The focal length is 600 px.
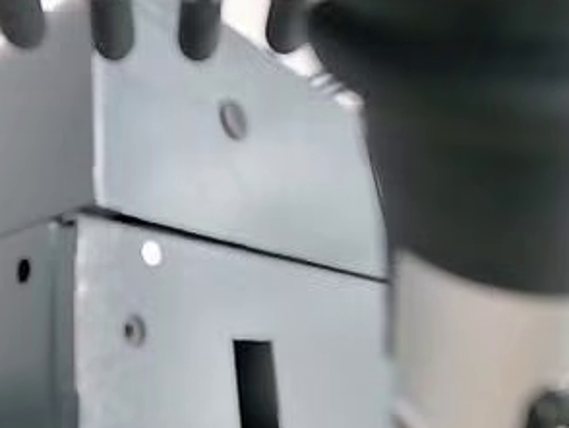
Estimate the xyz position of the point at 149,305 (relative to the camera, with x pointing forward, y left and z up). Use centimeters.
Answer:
(19.8, 4.5, -3.1)

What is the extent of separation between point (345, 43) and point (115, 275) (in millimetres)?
138

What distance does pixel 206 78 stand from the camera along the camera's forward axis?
0.875 feet

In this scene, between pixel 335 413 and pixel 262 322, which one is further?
pixel 335 413

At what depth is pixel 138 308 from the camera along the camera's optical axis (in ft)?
0.64

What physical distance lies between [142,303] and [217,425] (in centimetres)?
5.2

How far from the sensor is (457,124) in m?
0.07

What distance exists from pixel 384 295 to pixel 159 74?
20.0 centimetres

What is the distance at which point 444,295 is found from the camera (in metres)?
0.09

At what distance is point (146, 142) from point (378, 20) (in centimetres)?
16.4

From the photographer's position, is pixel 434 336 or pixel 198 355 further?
pixel 198 355

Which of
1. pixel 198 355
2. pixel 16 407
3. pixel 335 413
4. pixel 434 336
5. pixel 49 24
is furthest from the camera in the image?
pixel 335 413

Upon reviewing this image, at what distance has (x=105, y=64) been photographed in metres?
0.21

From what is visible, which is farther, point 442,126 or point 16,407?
point 16,407

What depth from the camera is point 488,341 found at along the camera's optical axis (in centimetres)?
8.8

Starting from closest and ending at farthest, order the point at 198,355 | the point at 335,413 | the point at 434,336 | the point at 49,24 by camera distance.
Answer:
the point at 434,336, the point at 198,355, the point at 49,24, the point at 335,413

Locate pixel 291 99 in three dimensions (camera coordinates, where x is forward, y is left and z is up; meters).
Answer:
(0.338, -0.003, 0.062)

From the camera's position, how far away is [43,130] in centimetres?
21.3

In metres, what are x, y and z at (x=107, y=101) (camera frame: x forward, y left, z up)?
(0.206, 0.062, 0.039)

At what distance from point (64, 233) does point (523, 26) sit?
0.16 metres

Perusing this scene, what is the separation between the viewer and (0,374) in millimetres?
186

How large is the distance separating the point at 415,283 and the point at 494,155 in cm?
2.6

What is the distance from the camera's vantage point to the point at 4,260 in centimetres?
20.1
